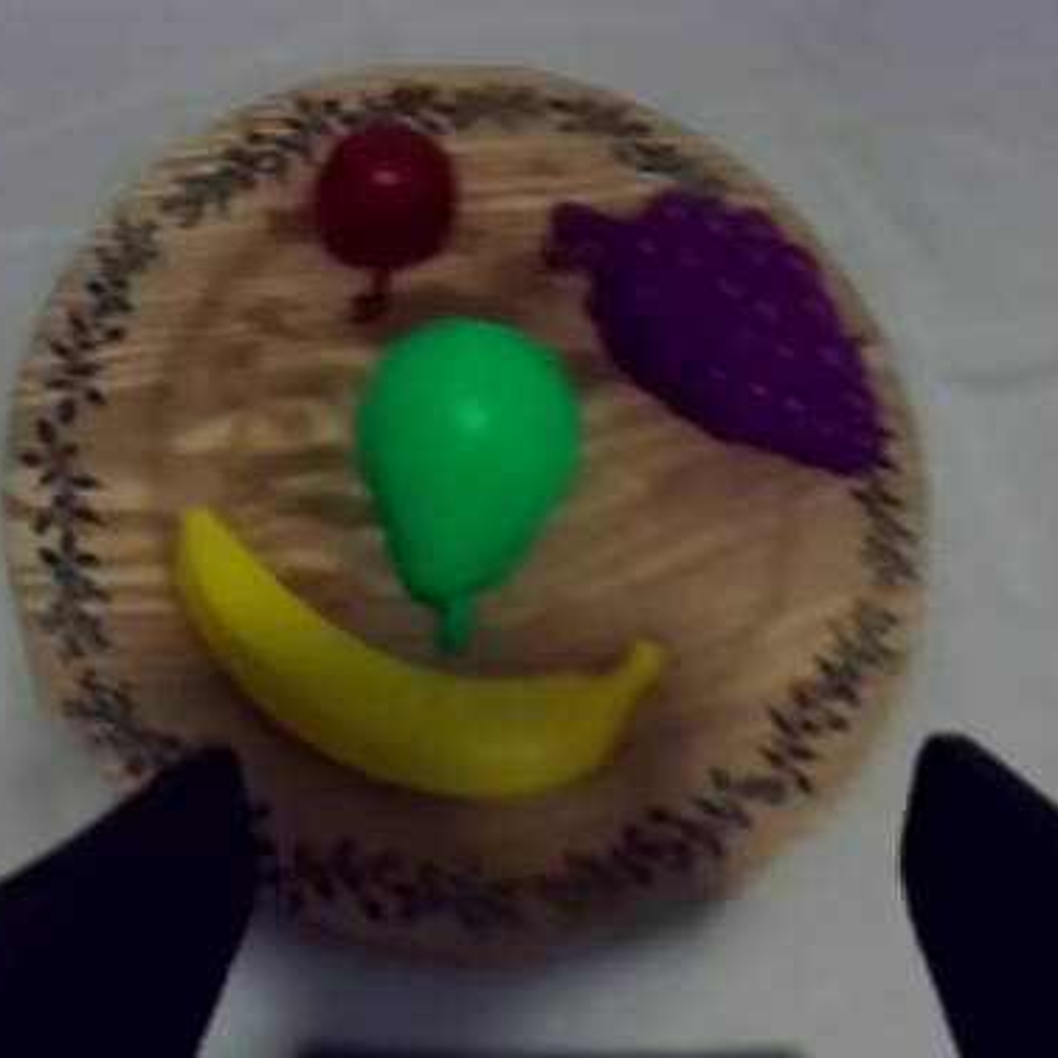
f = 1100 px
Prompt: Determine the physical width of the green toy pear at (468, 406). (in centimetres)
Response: 6.1 centimetres

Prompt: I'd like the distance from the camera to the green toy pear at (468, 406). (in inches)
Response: 11.5 inches

